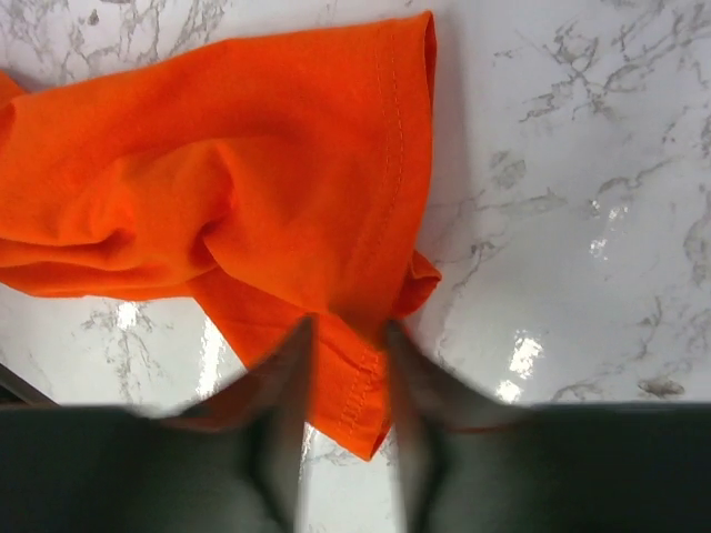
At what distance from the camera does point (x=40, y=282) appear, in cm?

25.2cm

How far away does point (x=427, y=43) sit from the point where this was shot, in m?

0.141m

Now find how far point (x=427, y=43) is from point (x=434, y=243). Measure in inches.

2.8in

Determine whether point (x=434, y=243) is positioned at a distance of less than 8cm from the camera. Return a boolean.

false

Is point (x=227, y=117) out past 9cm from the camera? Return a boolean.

true

